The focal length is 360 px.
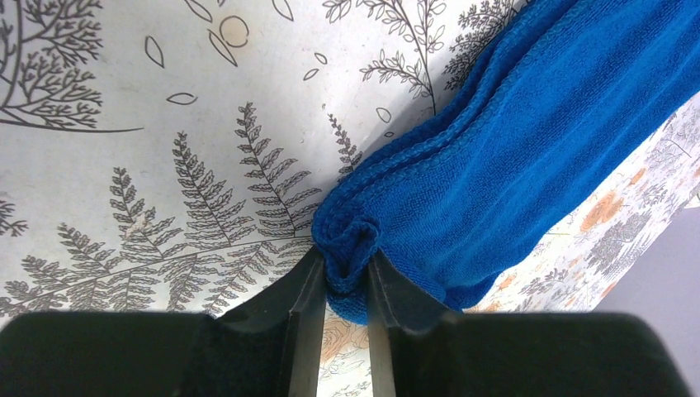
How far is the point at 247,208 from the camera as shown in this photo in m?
0.12

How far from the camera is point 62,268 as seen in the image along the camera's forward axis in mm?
97

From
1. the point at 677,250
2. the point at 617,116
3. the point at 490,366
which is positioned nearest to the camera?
the point at 490,366

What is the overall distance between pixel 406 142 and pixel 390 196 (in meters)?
0.02

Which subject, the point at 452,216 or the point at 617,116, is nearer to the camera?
the point at 452,216

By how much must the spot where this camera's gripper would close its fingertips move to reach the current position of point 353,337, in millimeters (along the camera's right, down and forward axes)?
(4, 60, 59)

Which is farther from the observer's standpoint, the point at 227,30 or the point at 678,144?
the point at 678,144

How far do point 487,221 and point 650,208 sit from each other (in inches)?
15.34

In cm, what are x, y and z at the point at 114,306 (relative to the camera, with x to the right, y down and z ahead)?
(-7.6, 3.3, 11.2)

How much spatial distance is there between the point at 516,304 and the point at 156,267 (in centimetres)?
33.9

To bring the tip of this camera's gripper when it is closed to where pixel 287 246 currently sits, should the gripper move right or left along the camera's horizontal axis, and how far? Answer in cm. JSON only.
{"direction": "left", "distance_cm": 2.2}

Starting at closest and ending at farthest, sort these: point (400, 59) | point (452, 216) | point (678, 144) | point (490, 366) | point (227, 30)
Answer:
point (490, 366)
point (227, 30)
point (400, 59)
point (452, 216)
point (678, 144)

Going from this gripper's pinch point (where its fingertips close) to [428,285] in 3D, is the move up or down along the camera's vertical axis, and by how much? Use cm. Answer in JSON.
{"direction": "down", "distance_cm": 2.6}

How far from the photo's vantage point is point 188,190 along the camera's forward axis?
10.5 centimetres

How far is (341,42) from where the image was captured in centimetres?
10.5

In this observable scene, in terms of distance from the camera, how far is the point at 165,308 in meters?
0.12

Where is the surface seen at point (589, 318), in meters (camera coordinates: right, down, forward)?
(0.023, 0.011, 0.034)

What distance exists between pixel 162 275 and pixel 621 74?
226mm

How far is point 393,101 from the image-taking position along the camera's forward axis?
0.13 meters

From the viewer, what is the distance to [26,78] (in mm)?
73

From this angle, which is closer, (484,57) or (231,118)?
(231,118)

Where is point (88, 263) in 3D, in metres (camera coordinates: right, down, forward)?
(-0.075, 0.018, 0.100)

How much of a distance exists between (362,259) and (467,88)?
0.08 meters

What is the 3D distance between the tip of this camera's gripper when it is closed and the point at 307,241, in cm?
1.7

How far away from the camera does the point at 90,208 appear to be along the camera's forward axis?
0.09 m

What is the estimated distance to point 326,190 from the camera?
13.4cm

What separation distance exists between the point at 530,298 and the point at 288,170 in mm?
346
